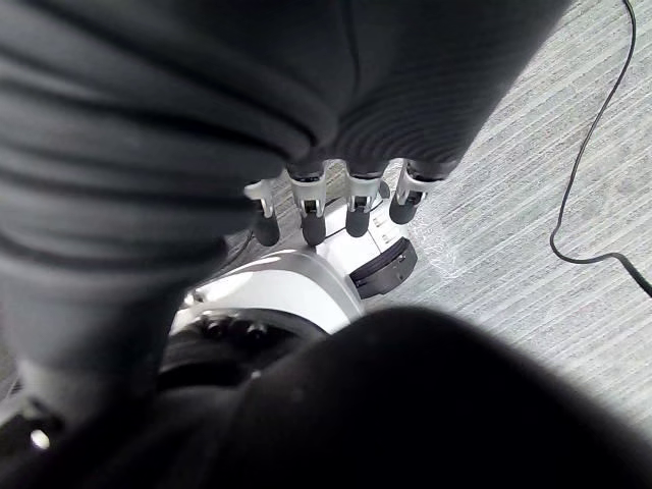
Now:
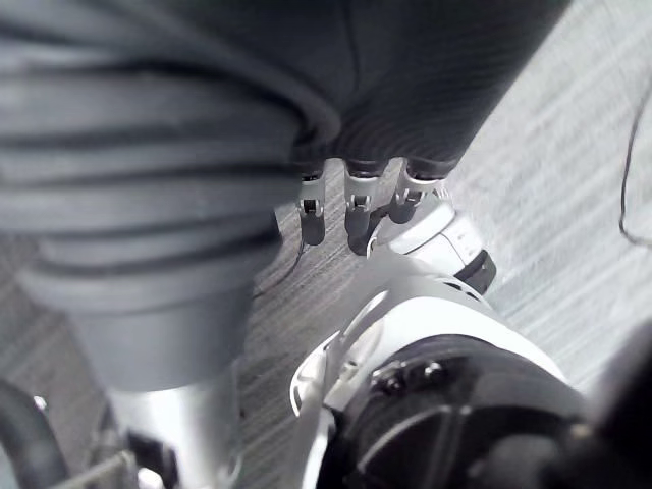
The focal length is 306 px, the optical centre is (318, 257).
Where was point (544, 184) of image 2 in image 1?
[493, 192]
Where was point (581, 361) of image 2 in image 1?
hidden
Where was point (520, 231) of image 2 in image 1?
[467, 235]
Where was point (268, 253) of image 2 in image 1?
on the gripper
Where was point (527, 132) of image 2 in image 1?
[483, 141]
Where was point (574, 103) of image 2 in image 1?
[528, 118]
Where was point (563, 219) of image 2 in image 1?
[508, 227]
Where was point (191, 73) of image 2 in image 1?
on the gripper
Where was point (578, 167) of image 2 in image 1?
[525, 180]
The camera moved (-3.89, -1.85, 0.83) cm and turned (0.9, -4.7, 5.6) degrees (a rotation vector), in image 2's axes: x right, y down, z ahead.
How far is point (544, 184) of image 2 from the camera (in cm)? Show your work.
In image 1: (493, 192)
Lens distortion: small
Without the rotation = (493, 192) rotated by (-0.9, 4.7, -5.6) degrees = (520, 175)
Parallax in x = 520 − 544 = -24 px
Pixels from centre = 520 − 318 = 202 px
Depth = (focal length × move right − pixels from centre × move ahead) / parallax = (306 × (-3.89) − 202 × 0.83) / (-24) = (-1190.34 − 167.66) / (-24) = -1358 / (-24) = 56.6 cm
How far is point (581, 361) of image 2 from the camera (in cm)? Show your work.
In image 1: hidden, so can't triangulate
Depth ≈ 64.3 cm
